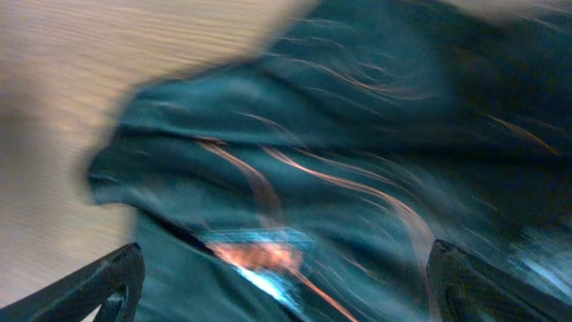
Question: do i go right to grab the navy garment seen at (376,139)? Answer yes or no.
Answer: Yes

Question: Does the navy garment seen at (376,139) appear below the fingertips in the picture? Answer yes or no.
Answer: No.

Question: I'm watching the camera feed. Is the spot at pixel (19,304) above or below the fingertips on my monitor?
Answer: The spot at pixel (19,304) appears below the fingertips in the camera image.

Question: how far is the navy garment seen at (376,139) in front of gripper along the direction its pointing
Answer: Close to 141 millimeters.

